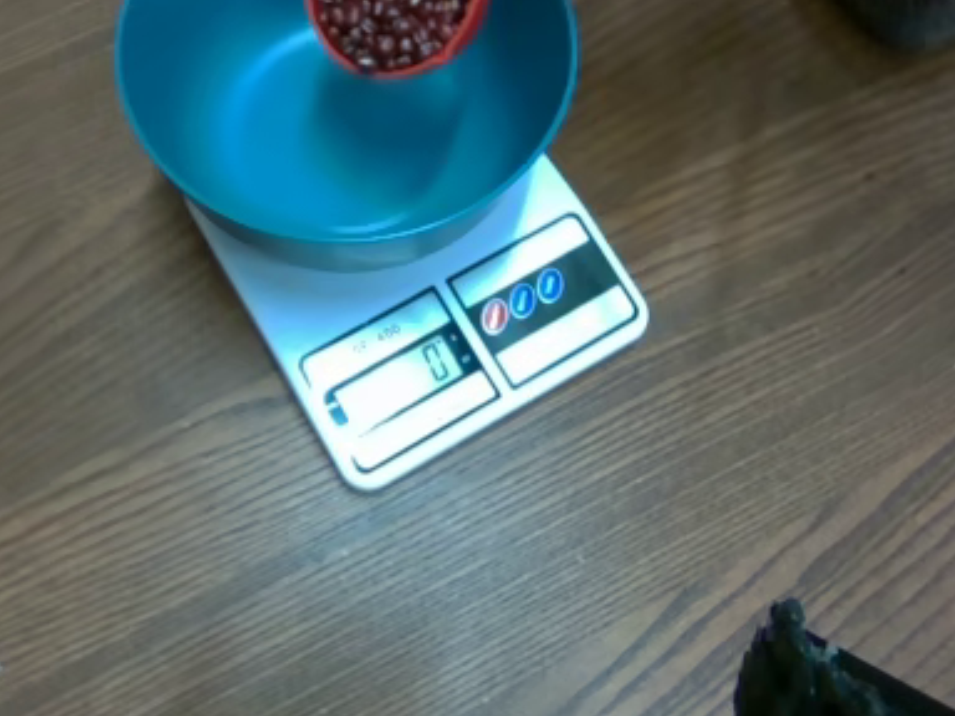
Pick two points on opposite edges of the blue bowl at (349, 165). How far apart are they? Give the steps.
Actual span ≈ 16.0 cm
Opposite edges: (120, 96), (570, 96)
Span in the image = 570 - 120 = 450 px
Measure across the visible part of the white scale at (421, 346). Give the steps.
Actual span ≈ 15.2 cm
Opposite edges: (273, 357), (569, 188)
Span in the image = √((569 - 273)² + (357 - 188)²) = 341 px
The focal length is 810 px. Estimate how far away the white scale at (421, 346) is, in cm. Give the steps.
Depth = focal length × actual span / span in the image = 810 × 15.2 / 341 = 36.1 cm
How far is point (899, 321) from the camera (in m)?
0.368
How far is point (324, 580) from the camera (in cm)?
33.2
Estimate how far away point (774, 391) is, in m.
0.358
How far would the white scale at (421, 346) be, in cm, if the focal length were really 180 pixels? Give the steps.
Depth = focal length × actual span / span in the image = 180 × 15.2 / 341 = 8.0 cm
